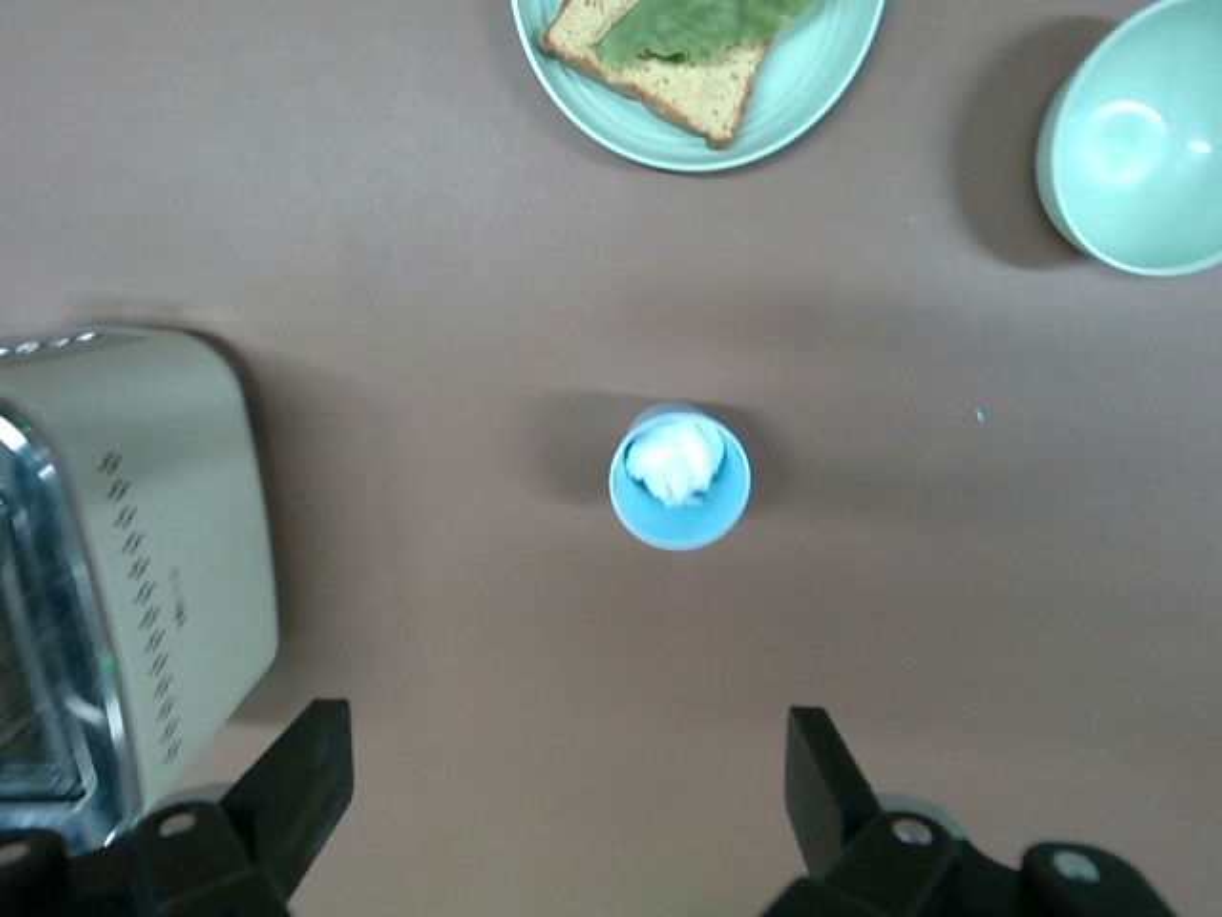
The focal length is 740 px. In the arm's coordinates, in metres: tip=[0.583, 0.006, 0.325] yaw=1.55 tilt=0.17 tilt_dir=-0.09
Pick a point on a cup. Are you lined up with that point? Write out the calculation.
Cup: pixel (669, 526)
Spot straight below the gripper: (605, 433)
Error right in the picture ≈ 0.038 m
Error up in the picture ≈ -0.041 m
Picture right, in the arm's axes = (cos(yaw), sin(yaw)) = (cos(1.55), sin(1.55)) = (0.021, 1.000)
Picture up, in the arm's axes = (-sin(yaw), cos(yaw)) = (-1.000, 0.021)
Move = error right * picture right + error up * picture up = 0.038 * (0.021, 1.000) + (-0.041) * (-1.000, 0.021) = (0.042, 0.037) m
Target = tip + move = (0.583, 0.006) + (0.042, 0.037) = (0.625, 0.043) m
Length of the move = sqrt(0.042^2 + 0.037^2) = 0.056 m
Lined up (within 0.02 m)? 0.056 >= 0.02, so no
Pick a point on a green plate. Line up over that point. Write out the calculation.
Green plate: pixel (816, 56)
Spot straight below the gripper: (605, 433)
Error right in the picture ≈ 0.123 m
Error up in the picture ≈ 0.216 m
Picture right, in the arm's axes = (cos(yaw), sin(yaw)) = (cos(1.55), sin(1.55)) = (0.021, 1.000)
Picture up, in the arm's axes = (-sin(yaw), cos(yaw)) = (-1.000, 0.021)
Move = error right * picture right + error up * picture up = 0.123 * (0.021, 1.000) + 0.216 * (-1.000, 0.021) = (-0.213, 0.128) m
Target = tip + move = (0.583, 0.006) + (-0.213, 0.128) = (0.370, 0.134) m
Length of the move = sqrt((-0.213)^2 + 0.128^2) = 0.249 m
Already lined up (within 0.02 m)? 0.249 >= 0.02, so no
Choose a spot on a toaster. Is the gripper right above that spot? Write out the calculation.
Toaster: pixel (138, 583)
Spot straight below the gripper: (605, 433)
Error right in the picture ≈ -0.223 m
Error up in the picture ≈ -0.038 m
Picture right, in the arm's axes = (cos(yaw), sin(yaw)) = (cos(1.55), sin(1.55)) = (0.021, 1.000)
Picture up, in the arm's axes = (-sin(yaw), cos(yaw)) = (-1.000, 0.021)
Move = error right * picture right + error up * picture up = -0.223 * (0.021, 1.000) + (-0.038) * (-1.000, 0.021) = (0.033, -0.224) m
Target = tip + move = (0.583, 0.006) + (0.033, -0.224) = (0.616, -0.218) m
Length of the move = sqrt(0.033^2 + (-0.224)^2) = 0.226 m
Lined up (within 0.02 m)? 0.226 >= 0.02, so no
